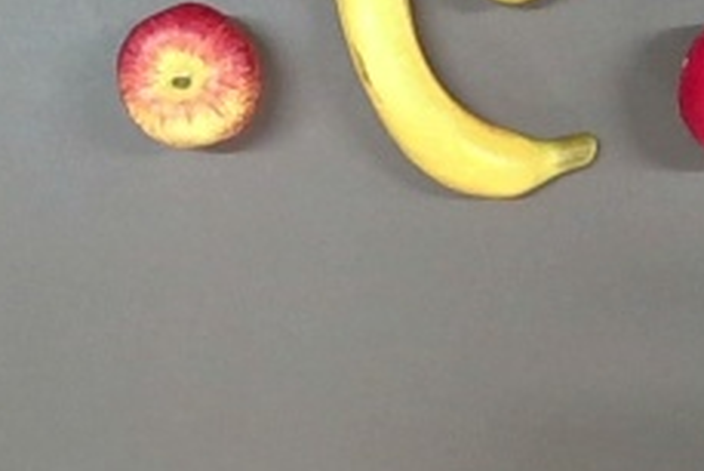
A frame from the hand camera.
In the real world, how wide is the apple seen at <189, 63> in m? 0.070 metres
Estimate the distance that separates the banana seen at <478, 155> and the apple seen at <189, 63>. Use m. 0.153 metres
